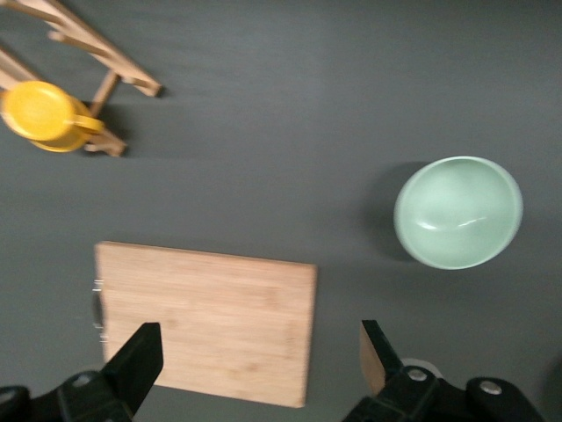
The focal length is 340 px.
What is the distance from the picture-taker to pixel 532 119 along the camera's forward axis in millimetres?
404

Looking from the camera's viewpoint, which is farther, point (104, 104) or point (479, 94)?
point (104, 104)

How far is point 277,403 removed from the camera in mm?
536

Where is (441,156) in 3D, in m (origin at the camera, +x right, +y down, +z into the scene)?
(0.199, -0.073, 0.428)

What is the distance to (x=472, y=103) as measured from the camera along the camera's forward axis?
409 mm

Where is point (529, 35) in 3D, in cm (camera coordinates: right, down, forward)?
(28.1, -20.4, 38.5)

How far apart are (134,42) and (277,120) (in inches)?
8.52

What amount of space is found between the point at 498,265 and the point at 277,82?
0.38 metres

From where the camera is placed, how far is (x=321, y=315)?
50.1cm

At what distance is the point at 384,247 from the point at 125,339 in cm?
43.4

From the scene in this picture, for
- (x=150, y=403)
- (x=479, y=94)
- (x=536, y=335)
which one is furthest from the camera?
(x=150, y=403)

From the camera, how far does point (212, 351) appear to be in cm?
52.9

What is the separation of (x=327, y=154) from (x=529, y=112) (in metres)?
0.24

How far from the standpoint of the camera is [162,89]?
45.7 centimetres

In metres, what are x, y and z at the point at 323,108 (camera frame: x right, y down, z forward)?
(0.051, -0.135, 0.434)

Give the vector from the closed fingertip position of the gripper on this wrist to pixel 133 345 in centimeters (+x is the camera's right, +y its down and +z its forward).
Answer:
(-4.6, -1.3, -3.8)

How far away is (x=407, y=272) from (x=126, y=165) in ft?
1.40

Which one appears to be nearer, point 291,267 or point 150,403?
point 291,267

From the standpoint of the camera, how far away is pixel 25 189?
52.1 cm

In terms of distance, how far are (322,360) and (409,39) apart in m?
0.46

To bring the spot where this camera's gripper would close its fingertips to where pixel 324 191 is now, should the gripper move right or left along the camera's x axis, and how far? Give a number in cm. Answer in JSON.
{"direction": "right", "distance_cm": 6.5}

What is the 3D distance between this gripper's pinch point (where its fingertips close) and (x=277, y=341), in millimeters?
367

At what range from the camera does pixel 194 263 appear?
498mm

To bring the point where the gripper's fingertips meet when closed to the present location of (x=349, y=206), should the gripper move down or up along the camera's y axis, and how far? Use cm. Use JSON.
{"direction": "up", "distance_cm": 7.4}

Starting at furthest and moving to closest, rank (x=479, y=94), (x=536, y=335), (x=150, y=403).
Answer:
1. (x=150, y=403)
2. (x=536, y=335)
3. (x=479, y=94)

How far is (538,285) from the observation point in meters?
0.45
